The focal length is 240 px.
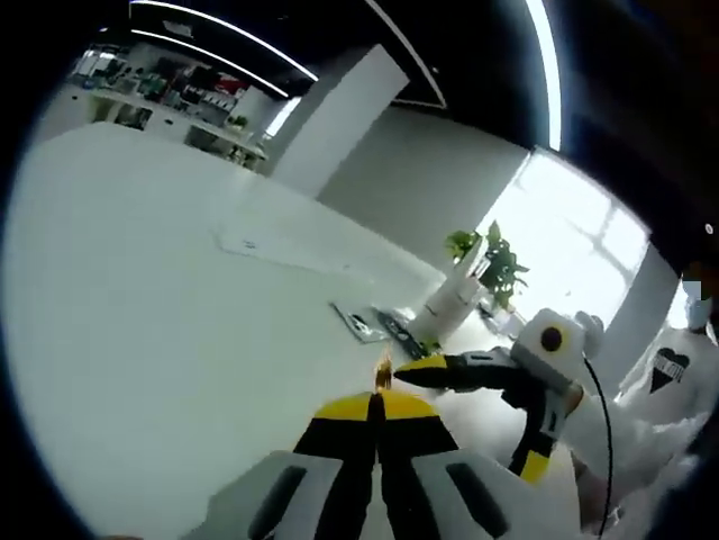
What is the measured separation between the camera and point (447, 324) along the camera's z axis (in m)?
0.350

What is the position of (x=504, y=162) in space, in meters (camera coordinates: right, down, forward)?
(1.545, -1.376, 2.132)

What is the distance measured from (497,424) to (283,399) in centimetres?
29.8

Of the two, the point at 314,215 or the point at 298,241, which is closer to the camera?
the point at 298,241

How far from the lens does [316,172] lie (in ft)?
8.108

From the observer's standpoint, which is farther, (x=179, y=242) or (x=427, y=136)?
(x=427, y=136)

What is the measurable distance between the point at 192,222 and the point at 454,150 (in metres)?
3.034

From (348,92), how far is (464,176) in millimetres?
1622

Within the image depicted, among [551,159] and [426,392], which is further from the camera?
[551,159]

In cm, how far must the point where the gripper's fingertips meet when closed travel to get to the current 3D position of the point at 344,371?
7.4

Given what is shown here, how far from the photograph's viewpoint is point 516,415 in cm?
33.0

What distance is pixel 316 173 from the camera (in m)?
2.477

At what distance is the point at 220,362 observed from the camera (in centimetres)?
11.9

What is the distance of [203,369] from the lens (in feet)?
0.350

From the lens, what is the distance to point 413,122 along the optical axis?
2.831 meters

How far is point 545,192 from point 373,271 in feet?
8.107

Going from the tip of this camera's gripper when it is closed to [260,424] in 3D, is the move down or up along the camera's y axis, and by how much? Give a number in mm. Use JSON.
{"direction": "down", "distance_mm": 26}

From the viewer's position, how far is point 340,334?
24.1cm

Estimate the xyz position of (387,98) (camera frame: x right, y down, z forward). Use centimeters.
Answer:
(21.6, -224.0, 224.0)

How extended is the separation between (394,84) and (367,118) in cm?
60.4

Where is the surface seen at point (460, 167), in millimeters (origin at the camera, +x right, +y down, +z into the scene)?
(1073, -1375, 2429)

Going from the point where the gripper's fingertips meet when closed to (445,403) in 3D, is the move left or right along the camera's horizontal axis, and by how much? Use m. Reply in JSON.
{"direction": "right", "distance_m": 0.091}

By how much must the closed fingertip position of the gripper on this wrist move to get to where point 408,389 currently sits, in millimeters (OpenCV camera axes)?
(42, 57, 99)

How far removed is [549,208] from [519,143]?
89.4 cm

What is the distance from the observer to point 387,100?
2.261 m

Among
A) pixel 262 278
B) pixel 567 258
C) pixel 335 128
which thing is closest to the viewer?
pixel 262 278

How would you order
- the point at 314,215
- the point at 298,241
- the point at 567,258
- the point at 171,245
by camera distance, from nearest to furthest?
the point at 171,245 < the point at 298,241 < the point at 314,215 < the point at 567,258
